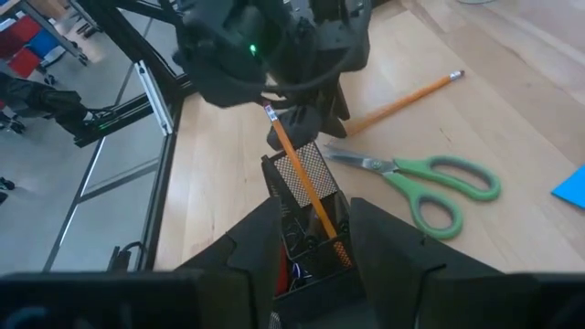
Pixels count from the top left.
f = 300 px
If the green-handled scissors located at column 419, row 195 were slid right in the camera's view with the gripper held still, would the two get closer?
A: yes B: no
B

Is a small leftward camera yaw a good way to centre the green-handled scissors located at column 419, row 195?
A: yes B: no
B

